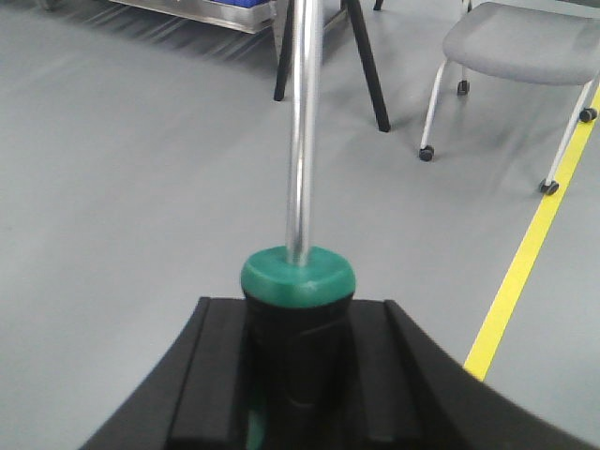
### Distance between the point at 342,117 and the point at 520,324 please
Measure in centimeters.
110.7 cm

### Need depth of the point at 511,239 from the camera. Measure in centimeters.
148.1 cm

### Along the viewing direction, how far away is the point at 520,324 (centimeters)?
127.2 cm

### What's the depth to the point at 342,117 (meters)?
2.014 m

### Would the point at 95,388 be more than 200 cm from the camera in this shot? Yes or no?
No

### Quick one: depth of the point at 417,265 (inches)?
56.7 in

